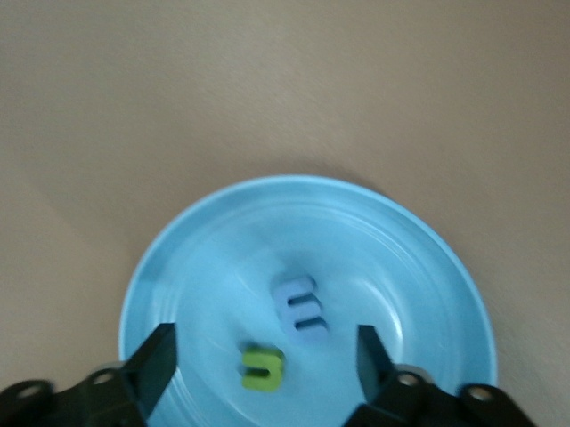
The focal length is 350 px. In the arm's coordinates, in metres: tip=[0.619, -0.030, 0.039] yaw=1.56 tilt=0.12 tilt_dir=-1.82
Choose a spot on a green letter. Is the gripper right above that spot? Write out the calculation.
Green letter: pixel (263, 366)
Going straight down, the gripper lands at: (277, 320)
Error right in the image ≈ -0.009 m
Error up in the image ≈ -0.026 m
Image right, in the arm's axes = (cos(yaw), sin(yaw)) = (cos(1.56), sin(1.56)) = (0.011, 1.000)
Image up, in the arm's axes = (-sin(yaw), cos(yaw)) = (-1.000, 0.011)
Move = error right × image right + error up × image up = -0.009 × (0.011, 1.000) + (-0.026) × (-1.000, 0.011) = (0.026, -0.009) m
Goal = tip + move = (0.619, -0.030) + (0.026, -0.009) = (0.645, -0.039) m
Distance to move = √(0.026² + (-0.009)²) = 0.028 m
Lined up (within 0.02 m)? 0.028 ≥ 0.02, so no
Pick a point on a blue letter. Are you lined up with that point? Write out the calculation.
Blue letter: pixel (298, 308)
Going straight down, the gripper lands at: (277, 320)
Error right in the image ≈ 0.013 m
Error up in the image ≈ 0.010 m
Image right, in the arm's axes = (cos(yaw), sin(yaw)) = (cos(1.56), sin(1.56)) = (0.011, 1.000)
Image up, in the arm's axes = (-sin(yaw), cos(yaw)) = (-1.000, 0.011)
Move = error right × image right + error up × image up = 0.013 × (0.011, 1.000) + 0.010 × (-1.000, 0.011) = (-0.010, 0.013) m
Goal = tip + move = (0.619, -0.030) + (-0.010, 0.013) = (0.609, -0.017) m
Distance to move = √((-0.010)² + 0.013²) = 0.016 m
Lined up (within 0.02 m)? 0.016 < 0.02, so yes
